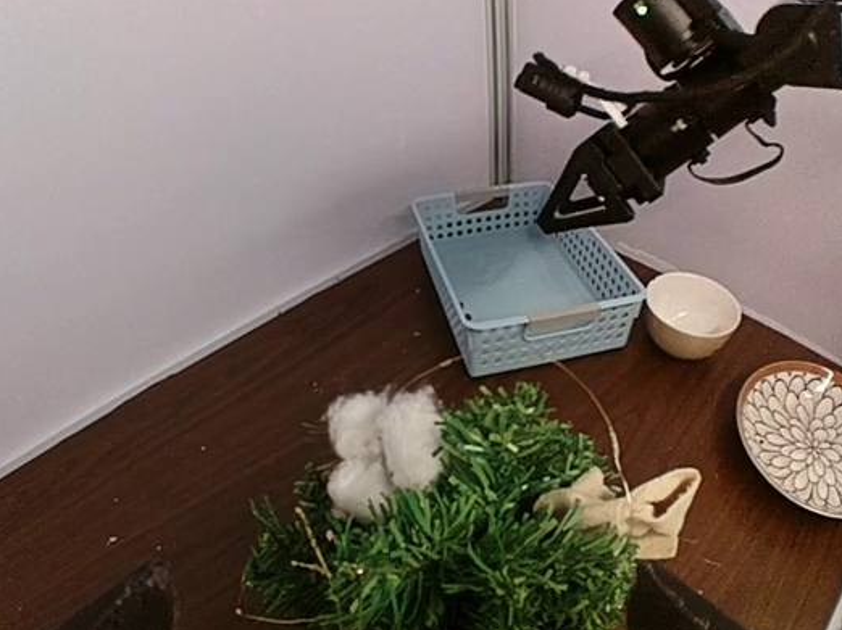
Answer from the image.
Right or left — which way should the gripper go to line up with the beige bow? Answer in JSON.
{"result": "right"}

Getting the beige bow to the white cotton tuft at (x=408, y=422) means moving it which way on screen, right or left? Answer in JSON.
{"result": "left"}

